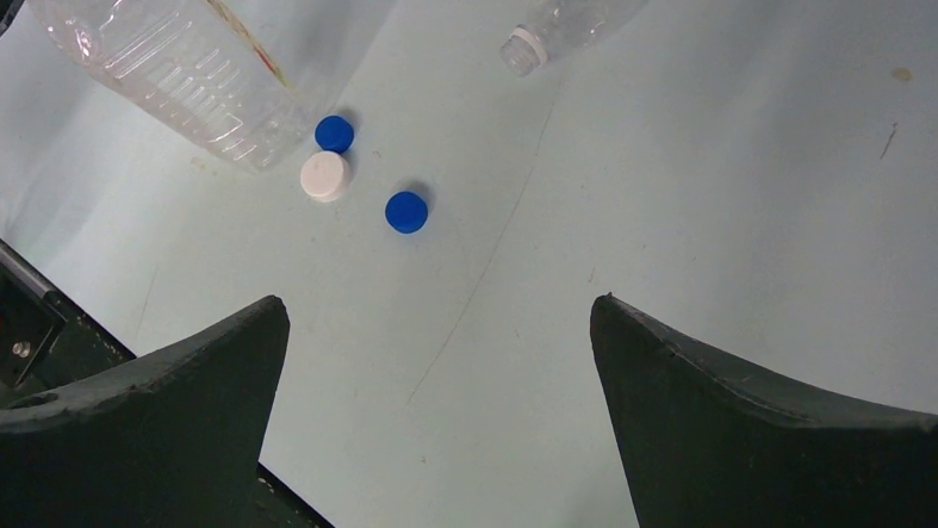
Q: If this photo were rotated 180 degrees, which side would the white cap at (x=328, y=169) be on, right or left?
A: Right
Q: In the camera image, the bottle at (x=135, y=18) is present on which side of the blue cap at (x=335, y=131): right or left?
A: Left
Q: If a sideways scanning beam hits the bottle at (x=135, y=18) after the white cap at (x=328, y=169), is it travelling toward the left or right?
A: Left
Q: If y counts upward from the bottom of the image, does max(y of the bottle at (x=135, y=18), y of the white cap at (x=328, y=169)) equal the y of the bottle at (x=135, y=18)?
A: Yes
